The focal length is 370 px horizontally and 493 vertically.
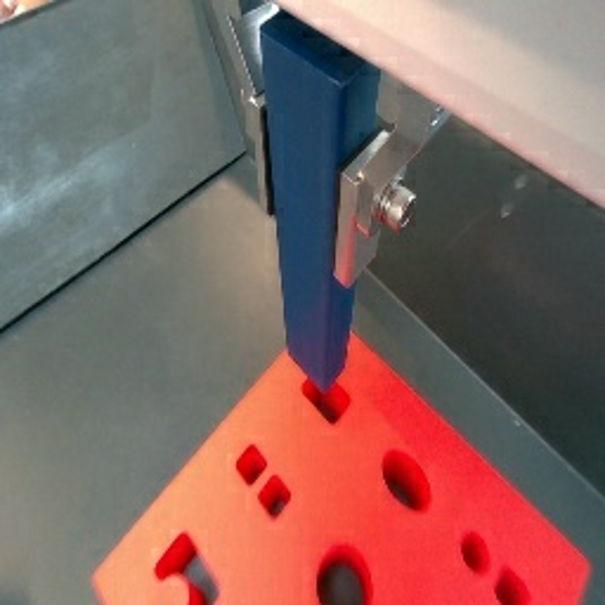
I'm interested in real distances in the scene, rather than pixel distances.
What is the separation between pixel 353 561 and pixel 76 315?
0.338 m

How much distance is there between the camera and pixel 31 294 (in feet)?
1.318

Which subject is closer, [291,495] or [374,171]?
[374,171]

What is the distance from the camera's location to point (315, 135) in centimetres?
11.1

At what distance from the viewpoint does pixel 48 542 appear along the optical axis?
298 mm

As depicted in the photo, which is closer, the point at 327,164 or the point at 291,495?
the point at 327,164

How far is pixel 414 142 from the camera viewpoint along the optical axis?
10.2cm

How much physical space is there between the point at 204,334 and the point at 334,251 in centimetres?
27.1

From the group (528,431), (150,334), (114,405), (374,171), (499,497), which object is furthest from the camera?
(150,334)

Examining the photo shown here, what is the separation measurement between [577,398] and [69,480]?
428 mm

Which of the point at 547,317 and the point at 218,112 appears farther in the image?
the point at 218,112

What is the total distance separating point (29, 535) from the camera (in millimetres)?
301

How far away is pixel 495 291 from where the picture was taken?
12.47 inches

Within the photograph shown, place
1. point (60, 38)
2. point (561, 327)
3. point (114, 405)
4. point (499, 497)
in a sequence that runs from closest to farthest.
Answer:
1. point (499, 497)
2. point (561, 327)
3. point (114, 405)
4. point (60, 38)

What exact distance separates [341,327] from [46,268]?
0.378m

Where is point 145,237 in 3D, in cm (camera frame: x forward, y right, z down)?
(44.9, -18.4, -5.9)

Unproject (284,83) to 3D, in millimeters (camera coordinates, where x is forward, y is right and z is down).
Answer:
(109, -3, -49)

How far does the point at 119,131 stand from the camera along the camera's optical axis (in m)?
0.443

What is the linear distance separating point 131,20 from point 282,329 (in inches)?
13.60

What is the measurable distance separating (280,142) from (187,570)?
25.7cm

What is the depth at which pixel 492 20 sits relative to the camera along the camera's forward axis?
6.0 centimetres

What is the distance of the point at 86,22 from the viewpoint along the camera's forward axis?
1.404 ft

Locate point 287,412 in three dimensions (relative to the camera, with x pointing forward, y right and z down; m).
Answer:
(0.289, -0.007, 0.065)
